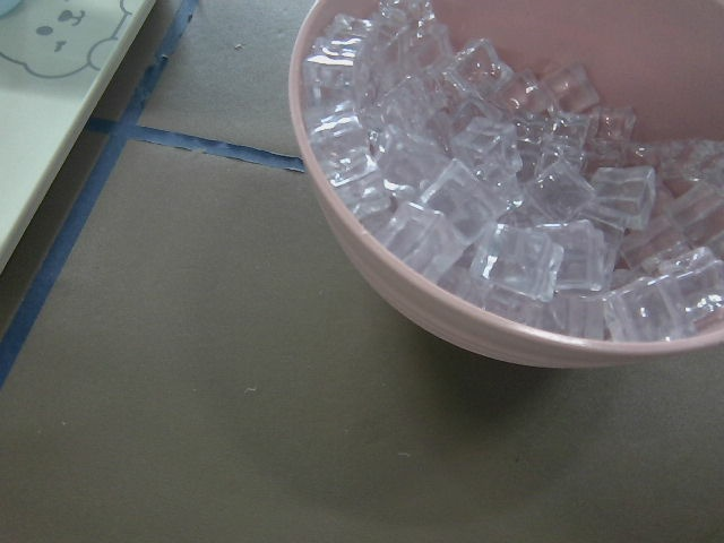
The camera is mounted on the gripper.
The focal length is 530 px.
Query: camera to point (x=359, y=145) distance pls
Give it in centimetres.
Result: 18.4 centimetres
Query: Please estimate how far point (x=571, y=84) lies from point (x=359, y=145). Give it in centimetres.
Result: 14.1 centimetres
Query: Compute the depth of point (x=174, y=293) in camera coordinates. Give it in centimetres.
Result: 25.0 centimetres
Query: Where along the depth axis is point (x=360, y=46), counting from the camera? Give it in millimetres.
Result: 209 millimetres
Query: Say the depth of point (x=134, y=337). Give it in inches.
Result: 9.4 inches
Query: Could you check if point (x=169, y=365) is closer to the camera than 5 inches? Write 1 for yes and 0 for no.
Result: 0
